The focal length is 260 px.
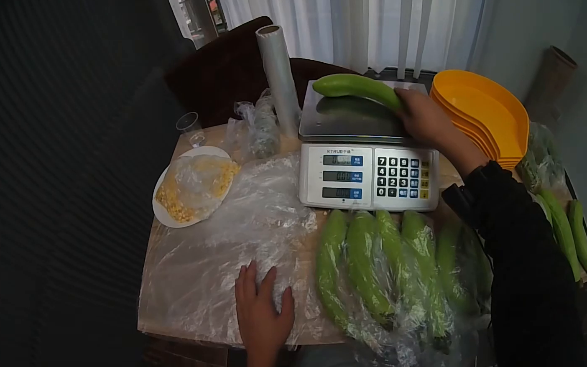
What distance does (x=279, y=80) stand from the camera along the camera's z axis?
0.530 meters

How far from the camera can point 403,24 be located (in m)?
1.504

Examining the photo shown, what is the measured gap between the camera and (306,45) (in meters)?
1.834

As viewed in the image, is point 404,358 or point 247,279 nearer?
point 404,358

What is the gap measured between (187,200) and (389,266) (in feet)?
1.396

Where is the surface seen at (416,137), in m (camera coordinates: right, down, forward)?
(0.210, -0.086, 0.407)

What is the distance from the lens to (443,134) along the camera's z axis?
34.8 centimetres

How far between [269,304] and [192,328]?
18.7 centimetres

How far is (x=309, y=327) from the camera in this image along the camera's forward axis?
1.322ft

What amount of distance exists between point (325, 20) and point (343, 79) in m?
1.535

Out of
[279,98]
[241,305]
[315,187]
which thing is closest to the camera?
[241,305]

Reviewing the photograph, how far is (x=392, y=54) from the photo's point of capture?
5.764ft

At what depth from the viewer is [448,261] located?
0.377 meters

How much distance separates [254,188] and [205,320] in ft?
1.008

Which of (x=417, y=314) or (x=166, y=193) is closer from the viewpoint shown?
(x=417, y=314)

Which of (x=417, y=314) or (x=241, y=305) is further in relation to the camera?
(x=241, y=305)

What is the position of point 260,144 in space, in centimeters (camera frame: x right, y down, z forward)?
(-7.8, -9.1, 59.2)

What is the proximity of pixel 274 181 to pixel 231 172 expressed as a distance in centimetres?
11.4

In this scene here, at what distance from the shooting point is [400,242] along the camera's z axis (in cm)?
42.0

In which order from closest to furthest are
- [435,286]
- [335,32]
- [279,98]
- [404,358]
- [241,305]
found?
[404,358] → [435,286] → [241,305] → [279,98] → [335,32]

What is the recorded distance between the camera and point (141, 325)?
0.446 metres

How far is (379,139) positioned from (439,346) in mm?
404

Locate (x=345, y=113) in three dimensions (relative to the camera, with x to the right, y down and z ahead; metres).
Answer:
(0.106, -0.150, 0.523)
